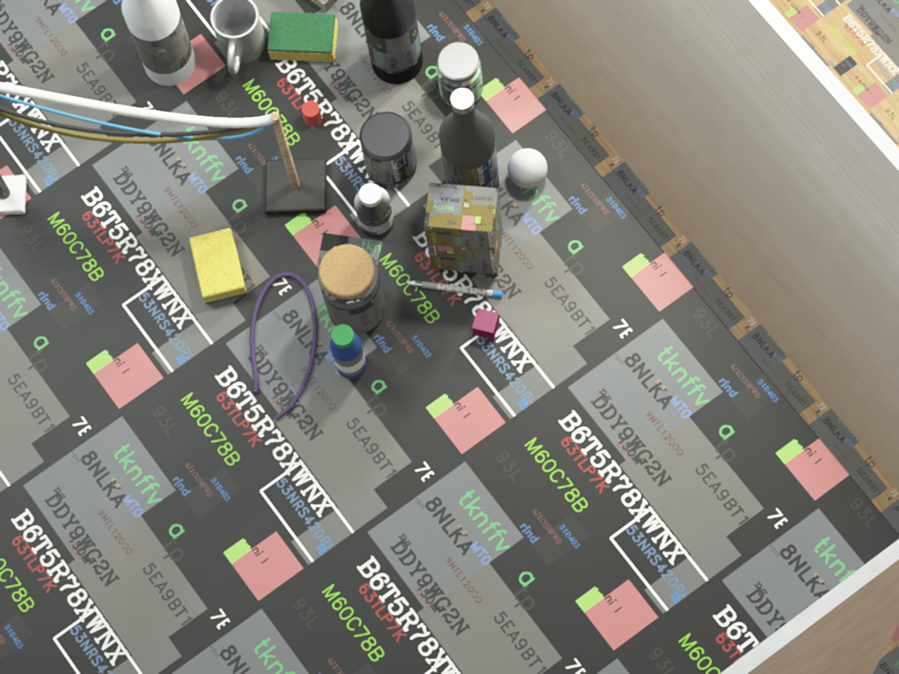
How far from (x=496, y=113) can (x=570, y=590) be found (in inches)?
28.12

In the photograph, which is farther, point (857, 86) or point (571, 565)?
point (857, 86)

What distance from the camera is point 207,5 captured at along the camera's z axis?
3.680m

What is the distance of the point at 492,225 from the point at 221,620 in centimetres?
65.1

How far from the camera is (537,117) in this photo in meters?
3.591

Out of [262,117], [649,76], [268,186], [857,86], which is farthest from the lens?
[857,86]

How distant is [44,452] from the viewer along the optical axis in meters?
3.467

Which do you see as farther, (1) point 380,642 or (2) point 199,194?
(2) point 199,194

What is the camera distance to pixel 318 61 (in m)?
3.636

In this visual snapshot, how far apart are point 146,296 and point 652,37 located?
0.923 metres

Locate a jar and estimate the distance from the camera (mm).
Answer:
(459, 71), 3512 mm

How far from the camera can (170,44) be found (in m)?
3.525

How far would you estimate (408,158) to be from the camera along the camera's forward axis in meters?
3.501

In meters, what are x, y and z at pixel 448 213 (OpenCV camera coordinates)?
(-0.002, -0.168, 3.373)

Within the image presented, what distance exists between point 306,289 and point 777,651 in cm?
87.5

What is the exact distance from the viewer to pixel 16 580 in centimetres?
340.9

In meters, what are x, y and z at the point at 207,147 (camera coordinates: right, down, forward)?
(-0.352, -0.275, 3.605)

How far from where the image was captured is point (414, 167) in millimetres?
3554
